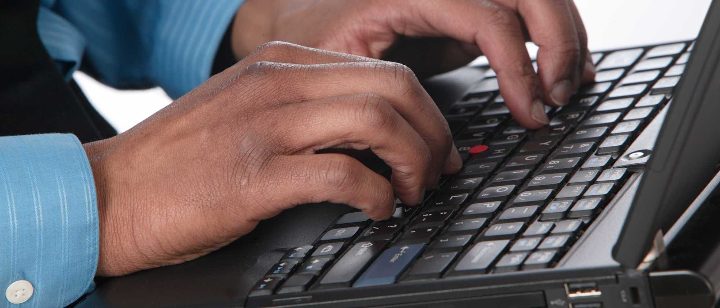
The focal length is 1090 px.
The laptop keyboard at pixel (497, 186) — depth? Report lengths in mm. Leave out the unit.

468

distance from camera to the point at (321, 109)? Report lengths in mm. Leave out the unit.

456

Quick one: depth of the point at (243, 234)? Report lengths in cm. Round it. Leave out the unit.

47

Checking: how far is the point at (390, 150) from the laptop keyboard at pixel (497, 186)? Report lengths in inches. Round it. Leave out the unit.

2

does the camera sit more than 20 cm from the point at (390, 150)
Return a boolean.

true

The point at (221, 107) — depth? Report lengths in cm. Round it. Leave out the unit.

48

